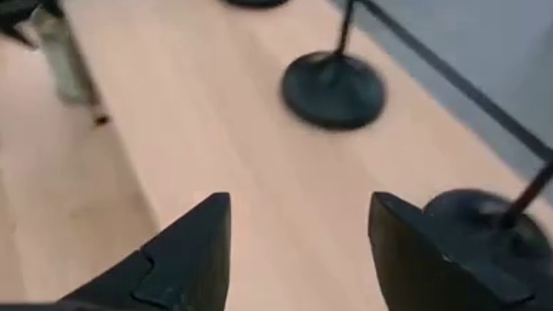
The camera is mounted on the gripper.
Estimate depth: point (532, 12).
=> 2207 mm.
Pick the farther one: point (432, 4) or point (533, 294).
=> Point (432, 4).
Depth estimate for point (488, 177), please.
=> 276 mm.
